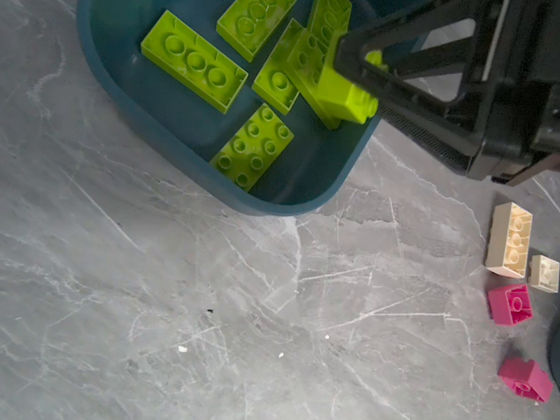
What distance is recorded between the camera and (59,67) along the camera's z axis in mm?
244

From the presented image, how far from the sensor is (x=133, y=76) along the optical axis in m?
0.253

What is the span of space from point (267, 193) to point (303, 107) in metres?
0.075

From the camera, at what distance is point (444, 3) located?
0.501 ft

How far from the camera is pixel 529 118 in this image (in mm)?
138

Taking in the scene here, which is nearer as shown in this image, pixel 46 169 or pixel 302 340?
pixel 46 169

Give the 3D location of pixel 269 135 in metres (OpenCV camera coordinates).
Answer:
(-0.007, -0.049, 0.266)

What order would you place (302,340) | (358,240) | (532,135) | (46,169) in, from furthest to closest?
(358,240), (302,340), (46,169), (532,135)

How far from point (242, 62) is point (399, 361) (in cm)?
25.8

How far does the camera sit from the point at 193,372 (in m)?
0.230

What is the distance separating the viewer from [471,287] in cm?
32.0

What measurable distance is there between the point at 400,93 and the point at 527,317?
26.5 centimetres

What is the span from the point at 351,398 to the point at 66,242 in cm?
22.3

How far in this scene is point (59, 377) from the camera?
0.680 feet

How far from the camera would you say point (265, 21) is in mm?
284

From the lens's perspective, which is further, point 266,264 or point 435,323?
point 435,323

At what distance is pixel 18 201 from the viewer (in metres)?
0.221

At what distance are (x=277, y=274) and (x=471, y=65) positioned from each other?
17.4cm

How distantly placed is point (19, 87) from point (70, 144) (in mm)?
41

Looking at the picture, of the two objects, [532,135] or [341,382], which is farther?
[341,382]

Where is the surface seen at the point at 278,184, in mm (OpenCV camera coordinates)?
(0, -17, 272)

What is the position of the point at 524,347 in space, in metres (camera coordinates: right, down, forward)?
(0.254, 0.133, 0.330)

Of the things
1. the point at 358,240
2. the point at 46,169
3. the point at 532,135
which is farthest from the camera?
the point at 358,240
